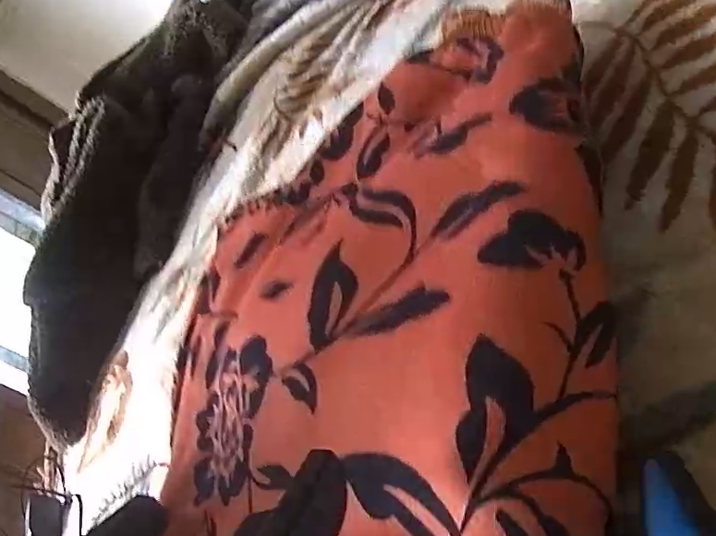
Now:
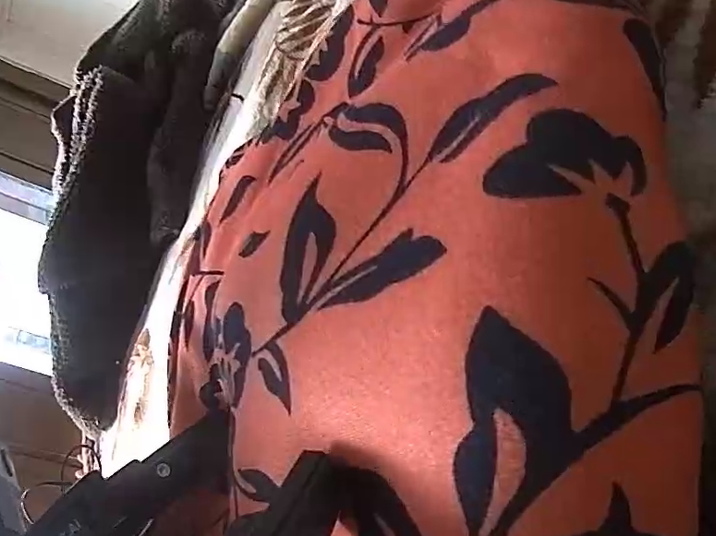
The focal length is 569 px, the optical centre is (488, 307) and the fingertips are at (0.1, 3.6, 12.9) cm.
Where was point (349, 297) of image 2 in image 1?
[371, 329]
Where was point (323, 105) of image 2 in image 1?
[333, 182]
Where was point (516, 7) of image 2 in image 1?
[501, 128]
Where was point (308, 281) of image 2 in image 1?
[335, 319]
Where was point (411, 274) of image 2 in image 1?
[423, 313]
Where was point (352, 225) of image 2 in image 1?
[371, 279]
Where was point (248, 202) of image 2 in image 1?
[261, 255]
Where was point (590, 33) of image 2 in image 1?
[553, 153]
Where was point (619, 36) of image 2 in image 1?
[573, 156]
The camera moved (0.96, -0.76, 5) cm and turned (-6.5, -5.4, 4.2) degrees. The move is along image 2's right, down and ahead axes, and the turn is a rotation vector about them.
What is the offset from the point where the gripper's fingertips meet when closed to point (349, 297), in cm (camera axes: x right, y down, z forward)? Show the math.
Match in image 1: (371, 329)
Lens distortion: small
Without the rotation = (371, 329) rotated by (6.5, 5.4, -4.2) degrees = (425, 271)
Shift in x = 425 - 349 = 76 px
Pixels from centre = 425 - 488 = -63 px
Depth = (focal length * move right - pixels from centre * move ahead) / shift = (569 * 0.96 - (-63) * 5) / 76 = (546.24 - (-315)) / 76 = 861.24 / 76 = 11.3 cm
Right of the camera = (x - centre x) * depth / focal length = (349 - 488) * 11.3 / 569 = -2.8 cm
Down from the camera = (y - centre y) * depth / focal length = (297 - 307) * 11.3 / 569 = -0.2 cm
Offset = (right, down, depth) - fingertips = (-2.8, -0.2, 11.3) - (0.1, 3.6, 12.9) = (-2.9, -3.8, -1.6) cm
Would closing now pinch that exact spot? no
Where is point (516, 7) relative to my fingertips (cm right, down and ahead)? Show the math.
Match in image 1: (501, 128)
Lens distortion: too large to triangulate
Estimated depth ~ 12.2 cm
Right of the camera ~ 0.7 cm
Down from the camera ~ -7.1 cm
Offset = (right, down, depth) - fingertips = (0.7, -7.1, 12.2) - (0.1, 3.6, 12.9) = (0.6, -10.7, -0.7) cm
Would closing now pinch that exact spot? no
